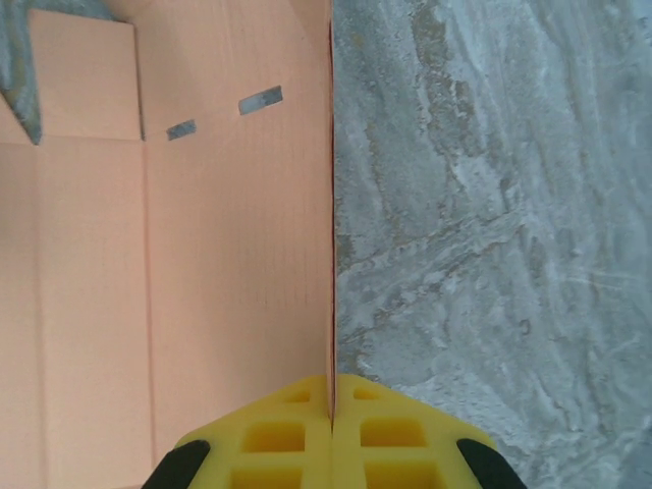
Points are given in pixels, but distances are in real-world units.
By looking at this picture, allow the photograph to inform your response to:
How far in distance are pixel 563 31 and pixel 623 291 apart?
0.774 ft

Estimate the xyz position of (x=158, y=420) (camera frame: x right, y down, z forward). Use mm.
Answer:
(-77, 80, 180)

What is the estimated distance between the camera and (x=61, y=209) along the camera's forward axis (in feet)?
0.526

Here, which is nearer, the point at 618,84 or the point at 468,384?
the point at 468,384

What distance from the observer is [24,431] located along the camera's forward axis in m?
0.159

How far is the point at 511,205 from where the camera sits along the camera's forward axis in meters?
0.286

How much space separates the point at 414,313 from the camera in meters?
0.253

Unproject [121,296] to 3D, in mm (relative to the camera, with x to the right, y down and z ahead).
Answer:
(-89, 23, 171)

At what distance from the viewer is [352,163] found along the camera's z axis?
224 mm

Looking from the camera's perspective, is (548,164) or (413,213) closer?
(413,213)

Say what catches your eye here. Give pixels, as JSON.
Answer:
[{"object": "salmon-orange thin cardboard sheet", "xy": [234, 256]}]

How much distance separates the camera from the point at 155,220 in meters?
0.172

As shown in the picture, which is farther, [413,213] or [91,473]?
[413,213]

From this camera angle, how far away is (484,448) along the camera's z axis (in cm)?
6.1

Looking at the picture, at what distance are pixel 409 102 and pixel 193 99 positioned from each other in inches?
5.16

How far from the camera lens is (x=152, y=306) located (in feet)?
0.576

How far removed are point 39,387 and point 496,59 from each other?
1.033 feet

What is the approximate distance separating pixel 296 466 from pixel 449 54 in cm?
25.7
